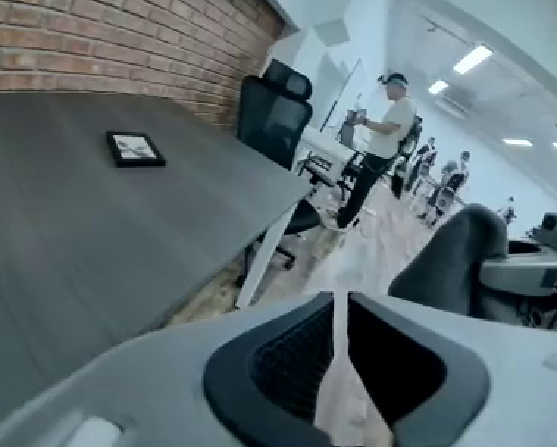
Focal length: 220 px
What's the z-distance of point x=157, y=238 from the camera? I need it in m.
About 0.37 metres.
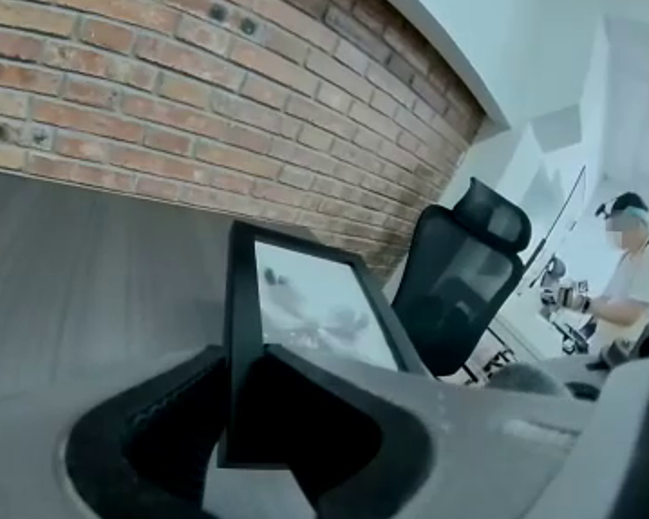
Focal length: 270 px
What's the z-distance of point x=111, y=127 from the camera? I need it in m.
About 0.40 metres.
